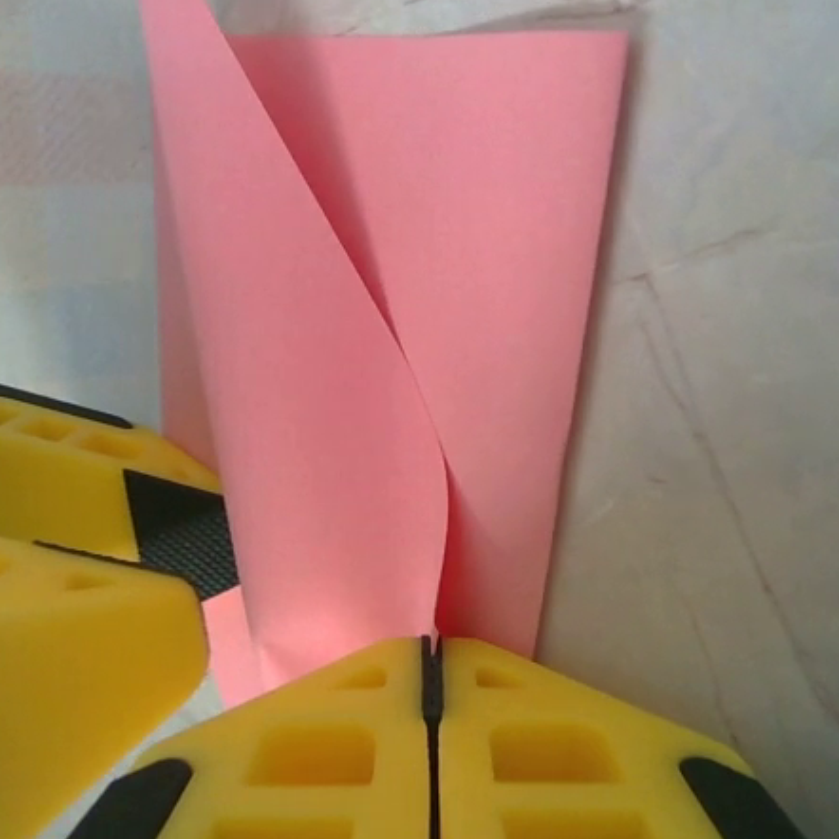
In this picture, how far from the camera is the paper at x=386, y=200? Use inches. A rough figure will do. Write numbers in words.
four inches
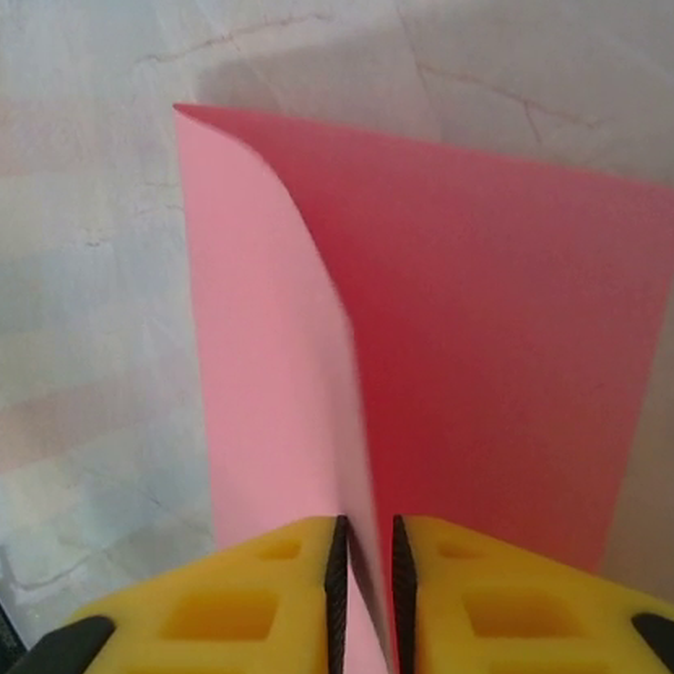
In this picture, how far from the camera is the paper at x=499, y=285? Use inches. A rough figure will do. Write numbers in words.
three inches
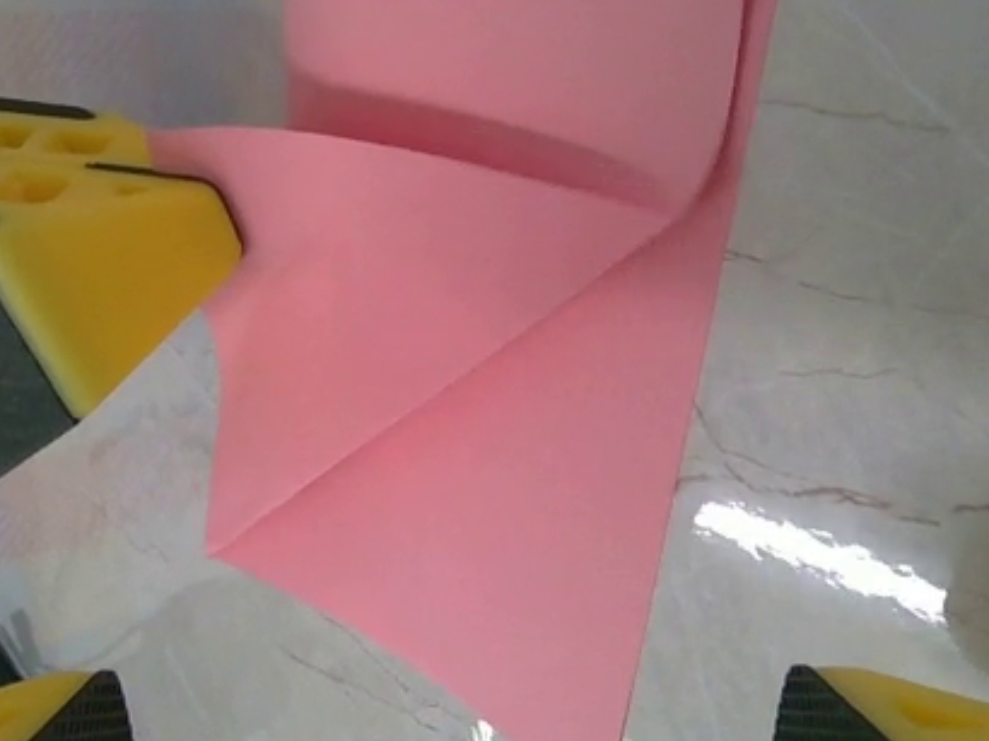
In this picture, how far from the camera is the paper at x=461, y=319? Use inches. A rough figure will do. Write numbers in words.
six inches
